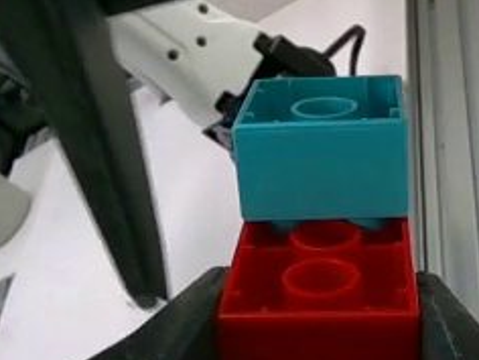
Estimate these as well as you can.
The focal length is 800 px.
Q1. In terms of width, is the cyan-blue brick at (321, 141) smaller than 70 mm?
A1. yes

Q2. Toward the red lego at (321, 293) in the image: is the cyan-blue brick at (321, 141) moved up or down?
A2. down

